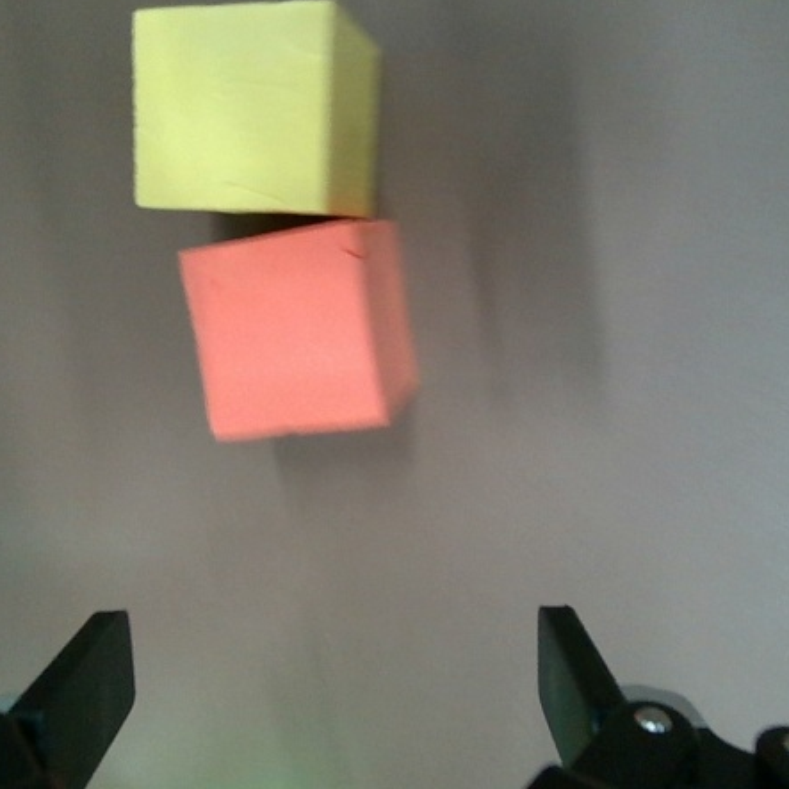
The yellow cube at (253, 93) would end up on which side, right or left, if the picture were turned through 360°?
left

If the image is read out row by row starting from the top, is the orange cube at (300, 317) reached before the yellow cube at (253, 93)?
no

